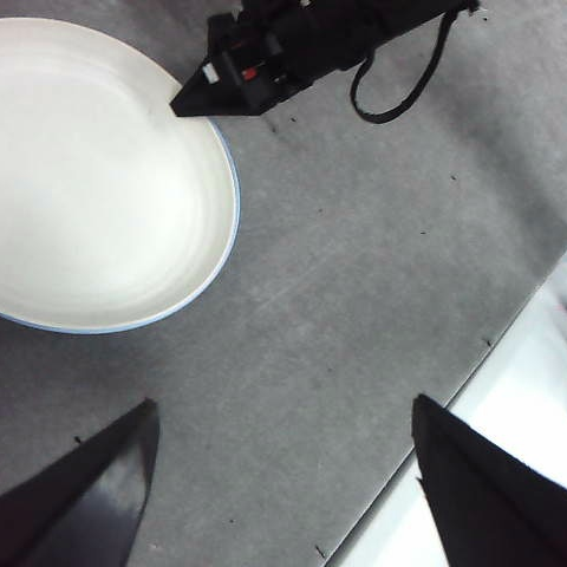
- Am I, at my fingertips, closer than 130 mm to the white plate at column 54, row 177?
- No.
